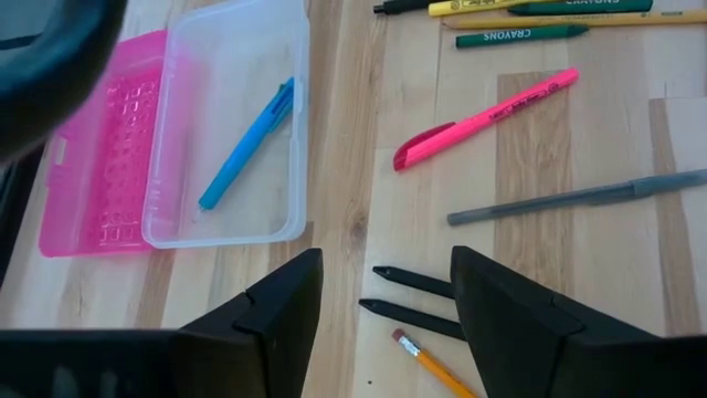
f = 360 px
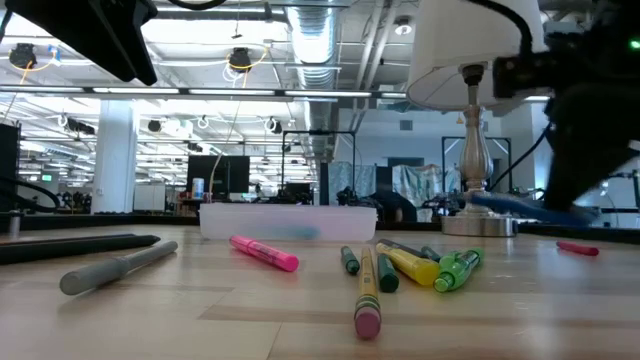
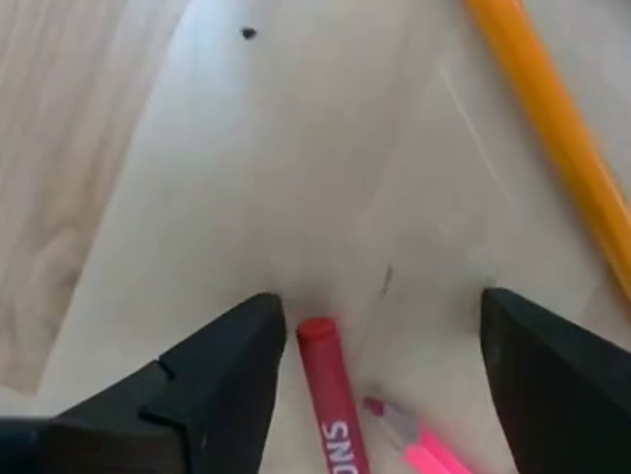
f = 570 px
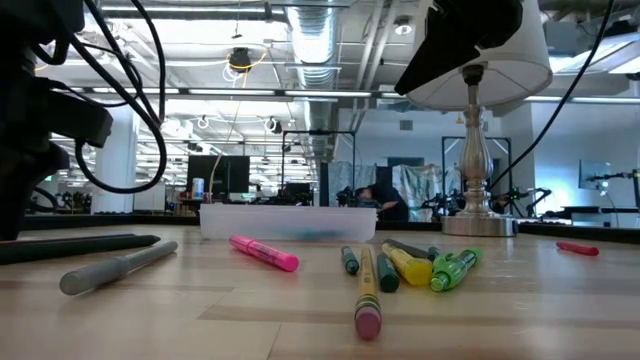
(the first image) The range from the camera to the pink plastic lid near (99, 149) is 37.1 centimetres.
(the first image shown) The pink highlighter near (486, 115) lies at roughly 24.8 centimetres from the camera.
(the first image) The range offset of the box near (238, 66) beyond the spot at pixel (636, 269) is 13.4 centimetres.
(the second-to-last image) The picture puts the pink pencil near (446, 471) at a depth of 11.1 centimetres.
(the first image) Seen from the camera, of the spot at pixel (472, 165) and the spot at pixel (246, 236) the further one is the spot at pixel (246, 236).
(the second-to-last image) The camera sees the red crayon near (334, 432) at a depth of 10.8 centimetres.
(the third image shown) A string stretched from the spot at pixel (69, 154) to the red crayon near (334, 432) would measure 7.0 centimetres.
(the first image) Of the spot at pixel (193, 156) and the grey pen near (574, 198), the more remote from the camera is the spot at pixel (193, 156).
